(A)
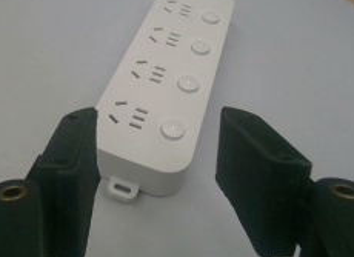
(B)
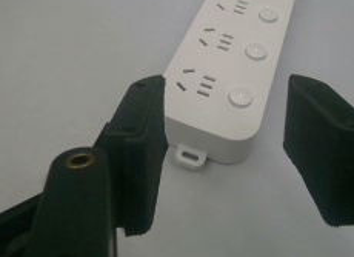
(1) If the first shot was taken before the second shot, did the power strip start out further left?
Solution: Yes.
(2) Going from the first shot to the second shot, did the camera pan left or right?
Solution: Left.
